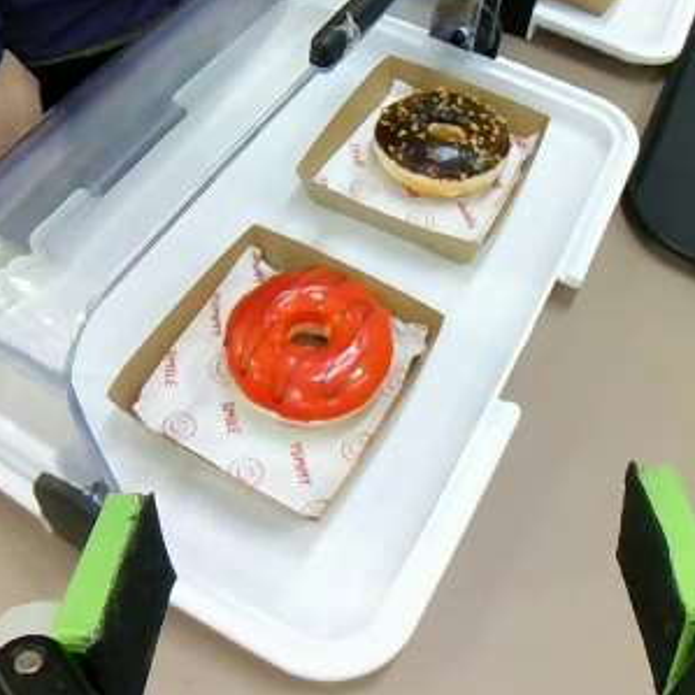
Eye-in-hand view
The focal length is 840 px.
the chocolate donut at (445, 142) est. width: 94mm.
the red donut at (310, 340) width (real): 89mm.
